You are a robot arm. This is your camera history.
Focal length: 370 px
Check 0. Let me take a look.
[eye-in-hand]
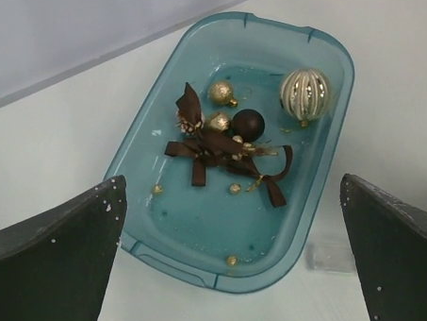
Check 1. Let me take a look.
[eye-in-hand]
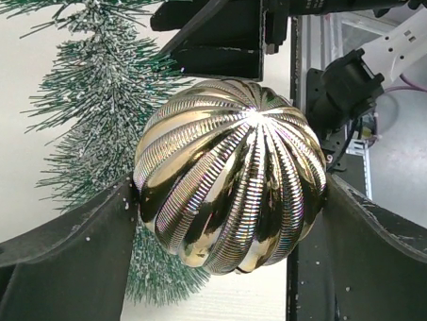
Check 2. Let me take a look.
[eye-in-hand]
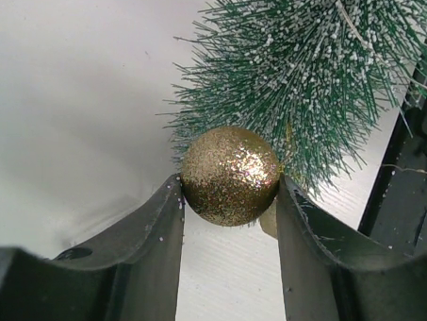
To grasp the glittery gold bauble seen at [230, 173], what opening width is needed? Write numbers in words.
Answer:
Thirty-seven millimetres
